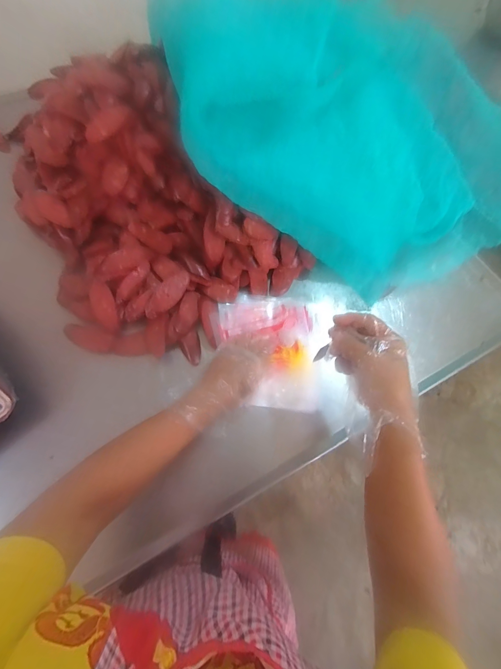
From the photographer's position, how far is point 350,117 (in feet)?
1.601

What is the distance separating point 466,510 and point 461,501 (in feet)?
0.111

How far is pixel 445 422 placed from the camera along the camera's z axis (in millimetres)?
1340

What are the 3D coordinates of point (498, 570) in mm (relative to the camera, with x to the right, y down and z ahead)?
(1002, 953, 1228)

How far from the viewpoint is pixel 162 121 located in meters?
0.484

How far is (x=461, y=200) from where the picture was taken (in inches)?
23.28

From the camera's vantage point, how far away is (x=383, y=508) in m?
0.327

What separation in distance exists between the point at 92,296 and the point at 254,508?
1024 mm

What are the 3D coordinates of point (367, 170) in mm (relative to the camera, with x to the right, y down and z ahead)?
(189, -264, 491)

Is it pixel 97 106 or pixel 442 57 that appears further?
pixel 442 57

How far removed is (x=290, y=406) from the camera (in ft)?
1.595

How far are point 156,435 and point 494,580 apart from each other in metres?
1.660

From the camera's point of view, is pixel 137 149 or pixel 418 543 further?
pixel 137 149

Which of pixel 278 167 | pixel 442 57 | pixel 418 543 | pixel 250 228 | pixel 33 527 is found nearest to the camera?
pixel 33 527

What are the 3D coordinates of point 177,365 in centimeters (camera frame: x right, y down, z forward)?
(-12.4, 5.1, 51.2)

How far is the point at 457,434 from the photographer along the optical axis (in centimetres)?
134.5

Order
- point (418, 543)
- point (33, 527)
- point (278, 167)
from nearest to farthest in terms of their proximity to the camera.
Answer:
1. point (33, 527)
2. point (418, 543)
3. point (278, 167)

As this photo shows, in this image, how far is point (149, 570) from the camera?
465 mm

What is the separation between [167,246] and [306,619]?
1.329m

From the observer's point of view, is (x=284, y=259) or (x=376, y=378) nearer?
(x=376, y=378)

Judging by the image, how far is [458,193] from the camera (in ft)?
1.934

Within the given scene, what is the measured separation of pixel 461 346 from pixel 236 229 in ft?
1.479

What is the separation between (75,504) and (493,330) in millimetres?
685
